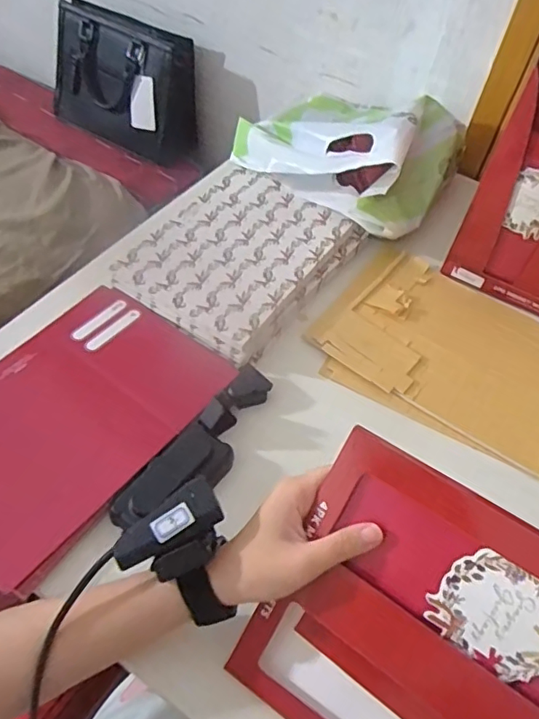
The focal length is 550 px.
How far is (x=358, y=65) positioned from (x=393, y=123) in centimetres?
25.5

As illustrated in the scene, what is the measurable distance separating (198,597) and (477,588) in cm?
17.3

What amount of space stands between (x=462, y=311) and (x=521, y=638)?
38.2 cm

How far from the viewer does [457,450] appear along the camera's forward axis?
1.663ft

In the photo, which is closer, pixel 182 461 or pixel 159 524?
pixel 159 524

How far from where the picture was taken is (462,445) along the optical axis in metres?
0.513

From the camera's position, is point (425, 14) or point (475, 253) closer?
point (475, 253)

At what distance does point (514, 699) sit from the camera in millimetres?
301

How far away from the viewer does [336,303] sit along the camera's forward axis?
0.601m

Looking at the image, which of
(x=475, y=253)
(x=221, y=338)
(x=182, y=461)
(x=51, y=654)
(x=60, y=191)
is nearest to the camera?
(x=51, y=654)

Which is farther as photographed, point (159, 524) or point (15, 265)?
point (15, 265)

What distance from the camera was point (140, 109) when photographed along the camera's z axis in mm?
943

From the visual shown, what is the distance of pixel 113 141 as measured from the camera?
1.013 metres

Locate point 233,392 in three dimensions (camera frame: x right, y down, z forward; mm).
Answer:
(-34, 31, 516)

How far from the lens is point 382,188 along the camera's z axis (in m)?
0.591

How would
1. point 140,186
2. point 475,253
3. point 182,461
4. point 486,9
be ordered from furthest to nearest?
point 140,186, point 486,9, point 475,253, point 182,461

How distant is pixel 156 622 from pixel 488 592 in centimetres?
20.7

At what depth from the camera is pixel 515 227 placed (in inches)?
22.28

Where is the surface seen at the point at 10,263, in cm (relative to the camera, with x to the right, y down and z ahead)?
(-35.9, -13.4, 76.0)

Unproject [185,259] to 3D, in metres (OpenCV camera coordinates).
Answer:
(-0.090, -0.108, 0.593)

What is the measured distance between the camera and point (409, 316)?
0.600 m

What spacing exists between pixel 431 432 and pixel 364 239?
27.5cm

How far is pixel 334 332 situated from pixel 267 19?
0.570 metres
